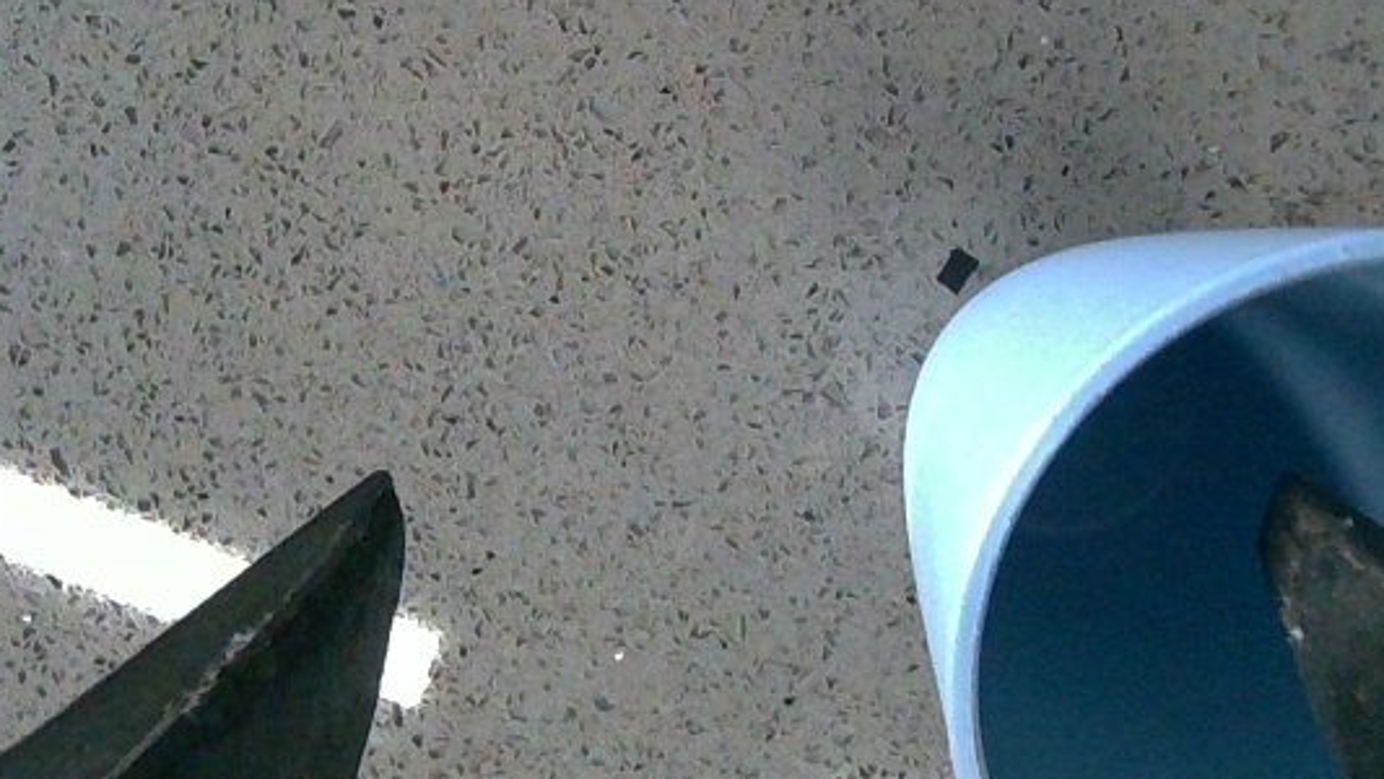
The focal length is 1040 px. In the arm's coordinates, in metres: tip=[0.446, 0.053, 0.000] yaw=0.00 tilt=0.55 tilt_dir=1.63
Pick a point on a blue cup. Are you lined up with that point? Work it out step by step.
Blue cup: at (1136, 344)
Going straight down, the gripper lands at: (785, 421)
Gap right in the picture ≈ 0.025 m
Gap up in the picture ≈ 0.018 m
Picture right, in the arm's axes = (cos(yaw), sin(yaw)) = (cos(0.00), sin(0.00)) = (1.000, 0.000)
Picture up, in the arm's axes = (-sin(yaw), cos(yaw)) = (0.000, 1.000)
Move = gap right * picture right + gap up * picture up = 0.025 * (1.000, 0.000) + 0.018 * (0.000, 1.000) = (0.025, 0.018) m
Target = tip + move = (0.446, 0.053) + (0.025, 0.018) = (0.471, 0.071) m
Distance to move = sqrt(0.025^2 + 0.018^2) = 0.031 m
Lined up (within 0.02 m)? 0.031 >= 0.02, so no
